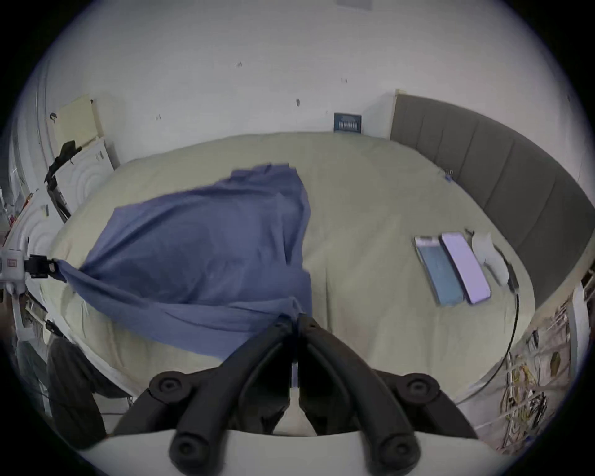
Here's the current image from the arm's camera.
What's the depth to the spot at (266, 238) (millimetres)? 287 millimetres.
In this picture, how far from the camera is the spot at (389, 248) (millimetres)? 288 millimetres.
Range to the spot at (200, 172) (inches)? 21 inches.
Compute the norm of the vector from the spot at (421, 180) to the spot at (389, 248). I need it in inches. 13 inches.
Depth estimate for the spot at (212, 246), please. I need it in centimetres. 27 centimetres.
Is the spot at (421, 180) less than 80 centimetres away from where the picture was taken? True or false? True.
